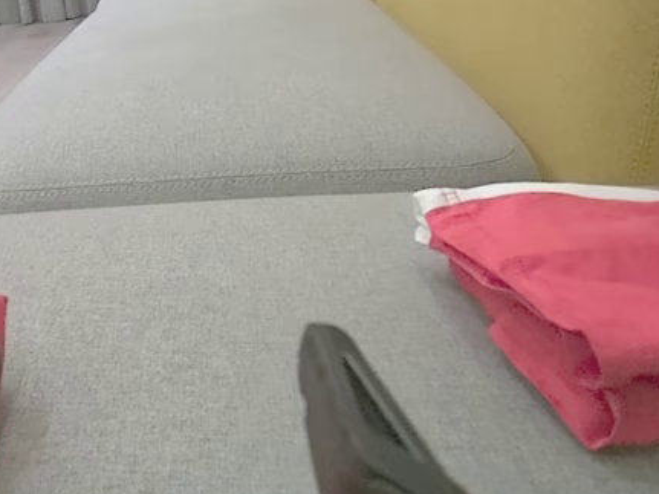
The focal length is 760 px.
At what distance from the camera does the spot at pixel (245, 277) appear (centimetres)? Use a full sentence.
The spot at pixel (245, 277) sits 36.0 centimetres from the camera.

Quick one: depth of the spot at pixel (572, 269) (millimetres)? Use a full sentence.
From where the picture was taken, the spot at pixel (572, 269) is about 303 millimetres away.

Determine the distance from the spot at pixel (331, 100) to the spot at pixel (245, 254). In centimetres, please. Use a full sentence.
The direct distance between the spot at pixel (331, 100) and the spot at pixel (245, 254) works out to 36.7 centimetres.

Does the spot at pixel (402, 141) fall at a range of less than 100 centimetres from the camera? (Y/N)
Y

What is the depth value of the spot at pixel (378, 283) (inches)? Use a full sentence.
The spot at pixel (378, 283) lies at roughly 14.2 inches from the camera.

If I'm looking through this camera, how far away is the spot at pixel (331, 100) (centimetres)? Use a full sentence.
Looking through the camera, the spot at pixel (331, 100) is about 72.2 centimetres away.

